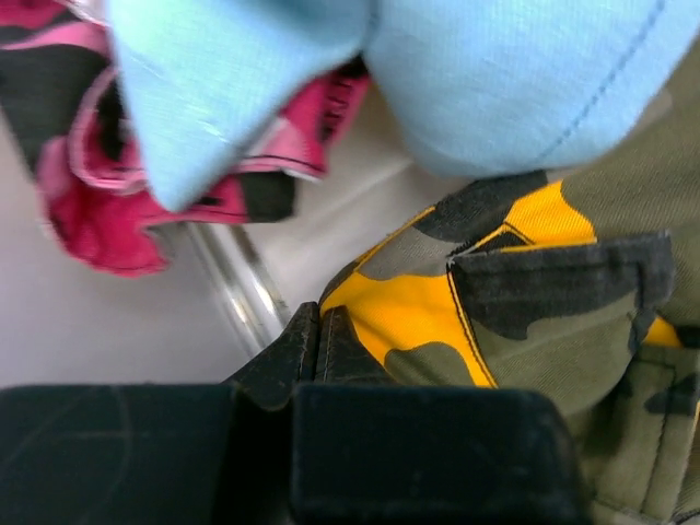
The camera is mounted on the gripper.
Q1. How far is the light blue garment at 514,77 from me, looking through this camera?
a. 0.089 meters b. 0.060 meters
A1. a

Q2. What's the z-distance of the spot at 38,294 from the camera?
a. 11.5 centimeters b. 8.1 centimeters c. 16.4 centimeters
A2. c

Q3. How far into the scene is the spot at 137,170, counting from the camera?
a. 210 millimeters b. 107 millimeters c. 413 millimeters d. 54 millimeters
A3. b

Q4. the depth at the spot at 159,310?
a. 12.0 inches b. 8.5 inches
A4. b

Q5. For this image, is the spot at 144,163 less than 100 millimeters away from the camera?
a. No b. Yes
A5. b

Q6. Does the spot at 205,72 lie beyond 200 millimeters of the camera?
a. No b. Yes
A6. a

